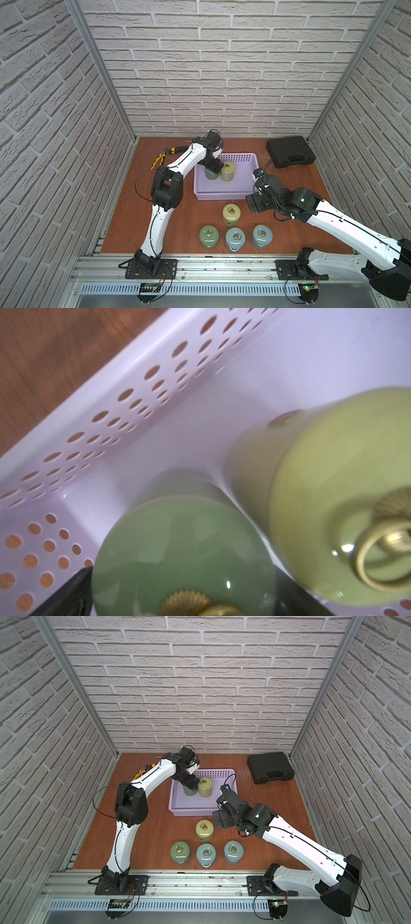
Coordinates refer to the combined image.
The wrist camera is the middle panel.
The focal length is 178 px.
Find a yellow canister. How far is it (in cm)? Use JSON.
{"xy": [342, 472], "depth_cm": 6.1}
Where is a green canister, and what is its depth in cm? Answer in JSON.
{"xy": [178, 544], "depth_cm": 6.7}
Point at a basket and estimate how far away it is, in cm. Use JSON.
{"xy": [95, 418], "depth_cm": 8.3}
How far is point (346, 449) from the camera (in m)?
0.061
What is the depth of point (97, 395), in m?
0.070
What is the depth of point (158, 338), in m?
0.066
